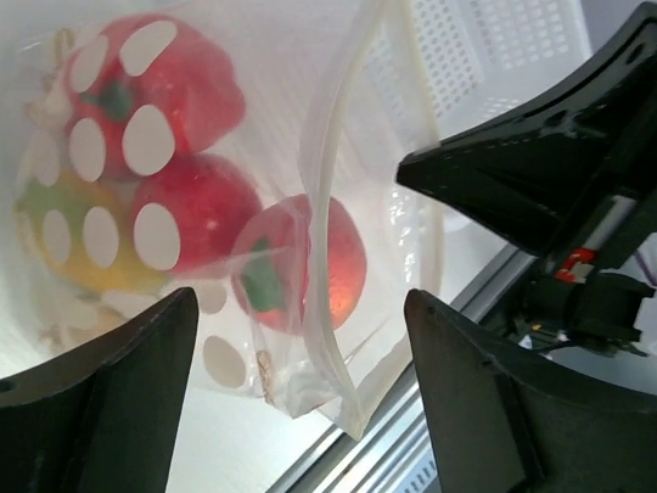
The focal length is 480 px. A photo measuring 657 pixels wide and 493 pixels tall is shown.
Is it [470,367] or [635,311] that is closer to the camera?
[470,367]

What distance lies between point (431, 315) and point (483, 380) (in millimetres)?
37

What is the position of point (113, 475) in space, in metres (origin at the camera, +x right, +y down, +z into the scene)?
(-0.038, 0.040, 0.082)

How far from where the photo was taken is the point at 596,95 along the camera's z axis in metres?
0.174

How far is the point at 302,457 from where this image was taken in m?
0.464

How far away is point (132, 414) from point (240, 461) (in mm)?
375

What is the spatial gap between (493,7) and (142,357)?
1.711 feet

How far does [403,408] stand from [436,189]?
36.4 cm

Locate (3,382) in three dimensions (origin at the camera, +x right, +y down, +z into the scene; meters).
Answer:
(-0.054, 0.022, 0.076)

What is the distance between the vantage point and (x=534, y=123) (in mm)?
198

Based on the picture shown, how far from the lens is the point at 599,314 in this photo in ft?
1.695

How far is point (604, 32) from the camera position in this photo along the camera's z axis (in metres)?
0.645

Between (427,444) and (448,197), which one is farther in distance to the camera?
(427,444)

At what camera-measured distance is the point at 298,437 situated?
1.506 feet

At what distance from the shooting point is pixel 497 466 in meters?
0.082

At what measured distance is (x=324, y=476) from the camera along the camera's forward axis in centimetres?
48.3

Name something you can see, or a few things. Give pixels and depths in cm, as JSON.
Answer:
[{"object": "zipper strip", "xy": [319, 278], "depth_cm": 16.2}]

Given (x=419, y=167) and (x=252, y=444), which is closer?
(x=419, y=167)
